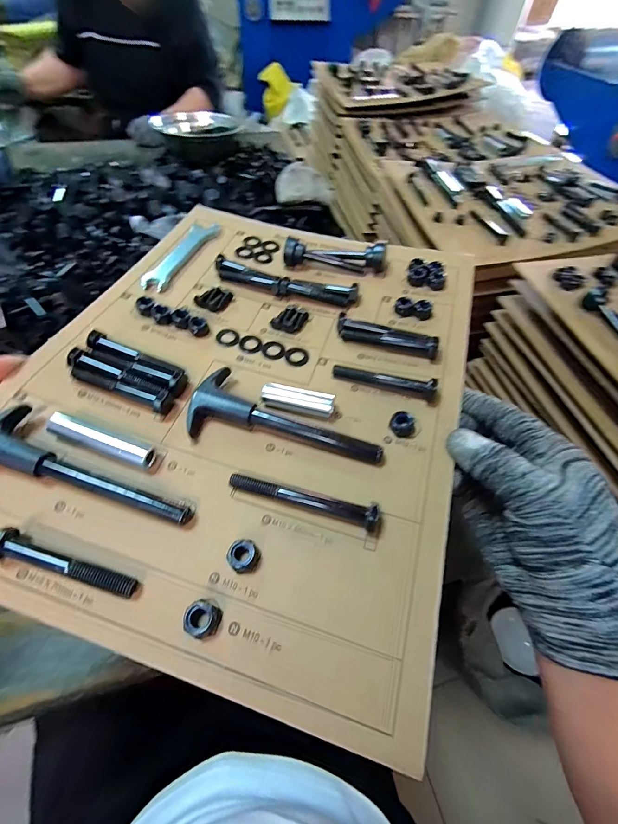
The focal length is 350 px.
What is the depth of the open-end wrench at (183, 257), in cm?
33.6
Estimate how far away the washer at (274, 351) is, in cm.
28.2
